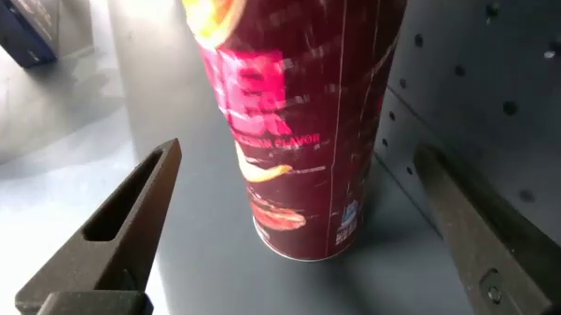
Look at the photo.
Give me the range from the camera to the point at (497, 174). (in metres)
0.126 metres.
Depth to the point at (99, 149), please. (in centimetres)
24.3 centimetres.
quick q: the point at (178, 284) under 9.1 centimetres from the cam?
No.
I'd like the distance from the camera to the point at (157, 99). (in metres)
0.273 metres.
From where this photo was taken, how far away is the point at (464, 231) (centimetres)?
9.1 centimetres.
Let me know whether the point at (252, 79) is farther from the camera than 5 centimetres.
Yes.
